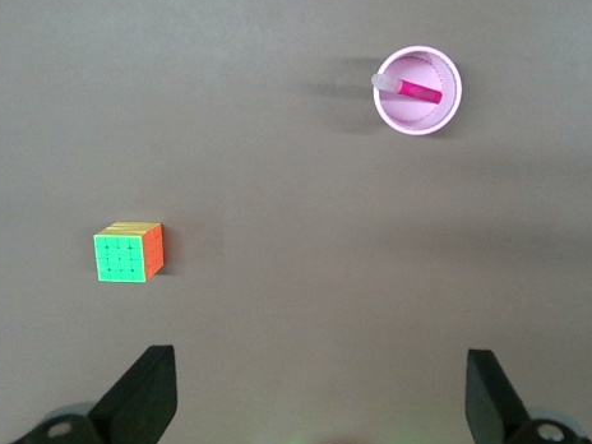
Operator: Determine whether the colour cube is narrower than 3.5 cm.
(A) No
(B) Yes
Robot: A
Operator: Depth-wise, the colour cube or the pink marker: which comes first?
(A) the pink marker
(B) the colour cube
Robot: A
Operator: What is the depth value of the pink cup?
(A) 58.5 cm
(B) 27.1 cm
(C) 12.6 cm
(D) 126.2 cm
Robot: A
